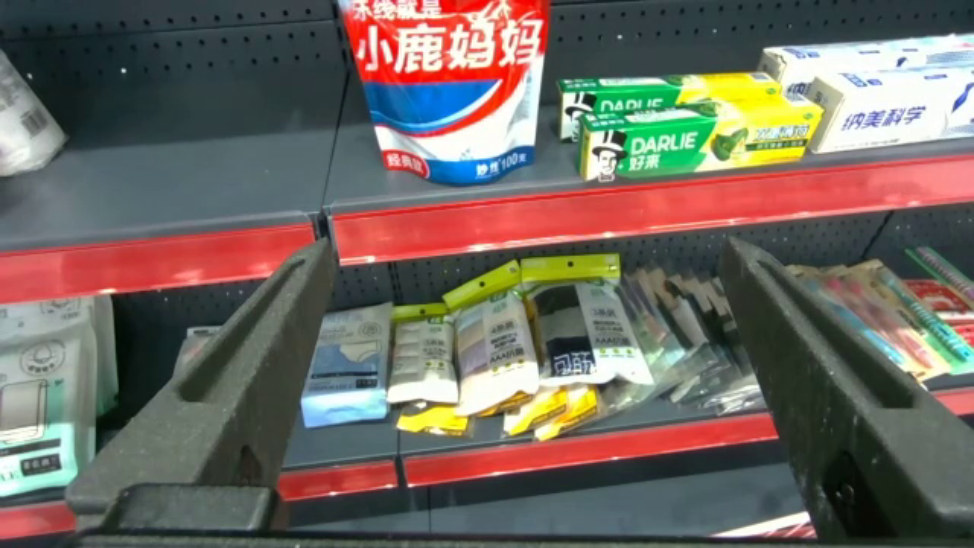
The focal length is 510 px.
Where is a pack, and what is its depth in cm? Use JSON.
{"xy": [448, 54], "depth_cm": 35.2}
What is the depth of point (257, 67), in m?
0.590
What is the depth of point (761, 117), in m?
0.394
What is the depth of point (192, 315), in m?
0.807
